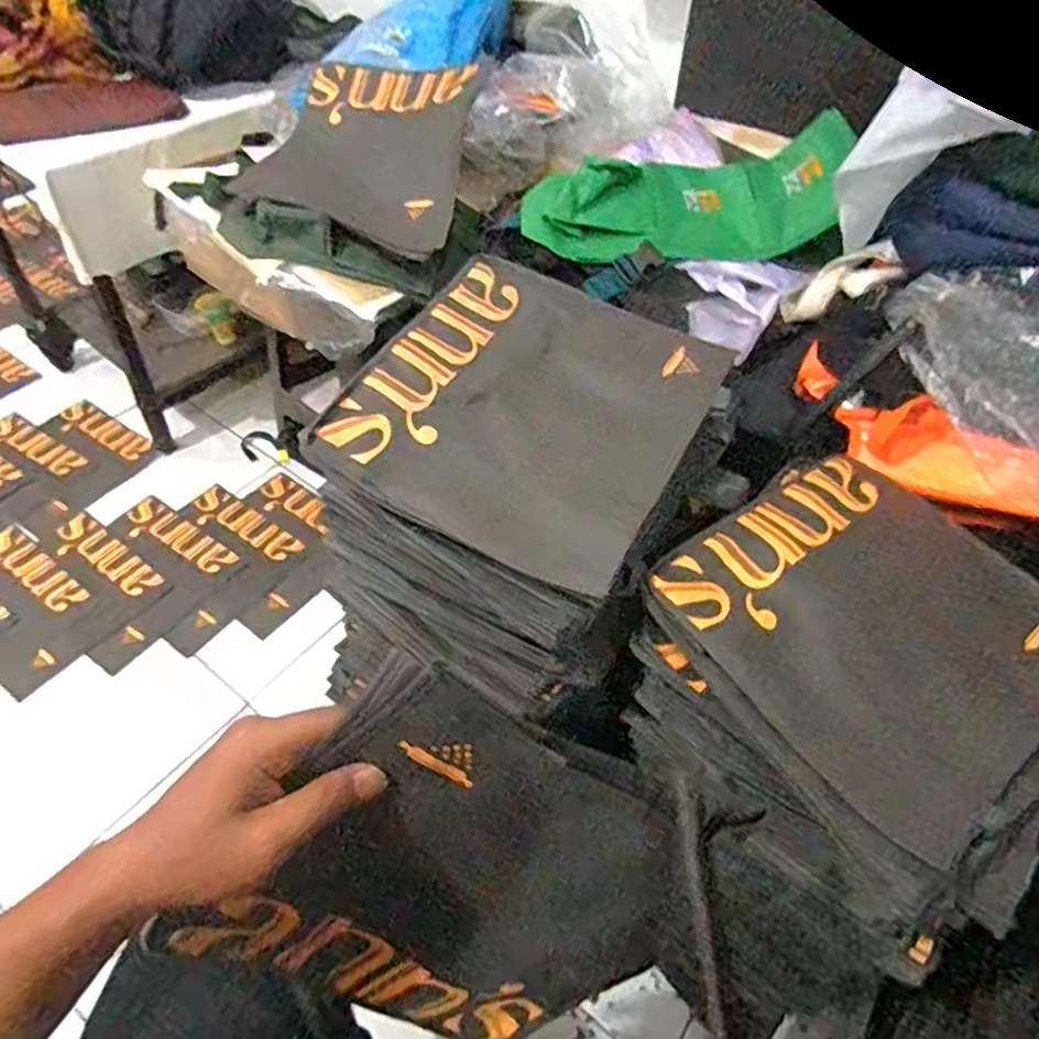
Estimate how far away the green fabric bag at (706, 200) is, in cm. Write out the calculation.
Endpoints: (517, 215), (852, 147)
Actual size ≈ 41.9 cm
Size in the image = √((852 - 517)² + (215 - 147)²) = 342 px
Focal length ≈ 700 px
Depth = focal length × actual size / size in the image = 700 × 41.9 / 342 = 85.8 cm
